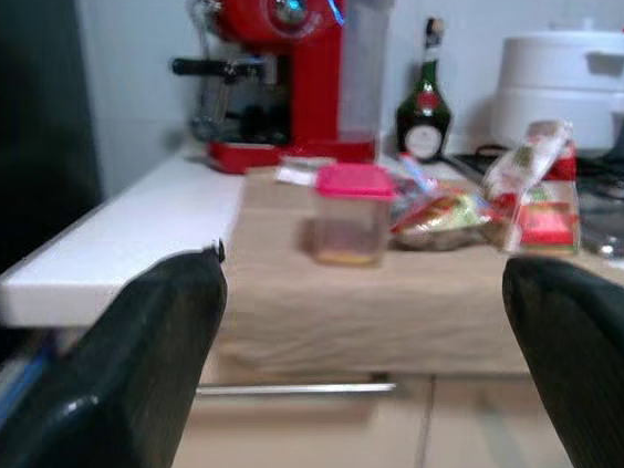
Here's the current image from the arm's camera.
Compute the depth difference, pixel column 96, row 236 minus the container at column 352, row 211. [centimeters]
By about 6.0 cm.

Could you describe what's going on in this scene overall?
This is a kitchen counter with a red coffee machine, a dark green bottle and a white pot-like appliance towards the back. In front of them, a small clear container with a pink lid and some colourful packets rest on a brown covering. Two dark gripper fingers reach in from the sides.

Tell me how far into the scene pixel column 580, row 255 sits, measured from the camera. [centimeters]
I'd say 39.8 cm.

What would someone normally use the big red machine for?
It looks like an espresso machine, which is used for making coffee.

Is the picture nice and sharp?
No, the whole picture is rather blurry and soft.

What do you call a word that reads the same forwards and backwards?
It's called a palindrome.

